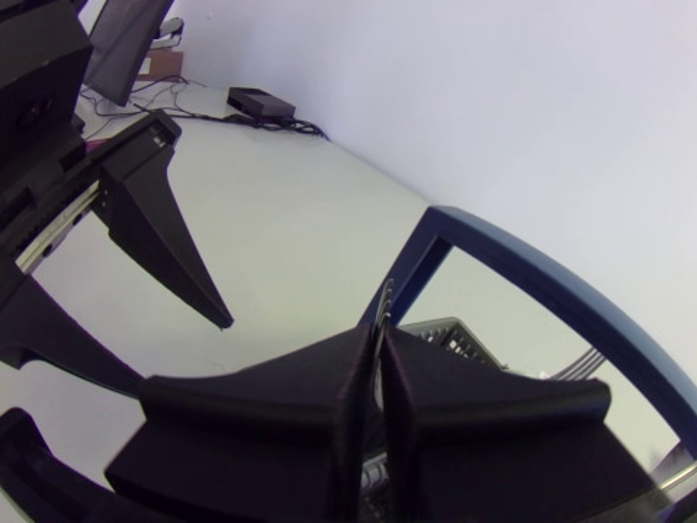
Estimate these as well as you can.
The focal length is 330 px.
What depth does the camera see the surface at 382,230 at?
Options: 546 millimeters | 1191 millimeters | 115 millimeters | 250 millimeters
546 millimeters

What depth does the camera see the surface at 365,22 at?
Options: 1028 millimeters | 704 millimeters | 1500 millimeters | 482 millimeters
704 millimeters

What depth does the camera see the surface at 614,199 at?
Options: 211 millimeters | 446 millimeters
446 millimeters

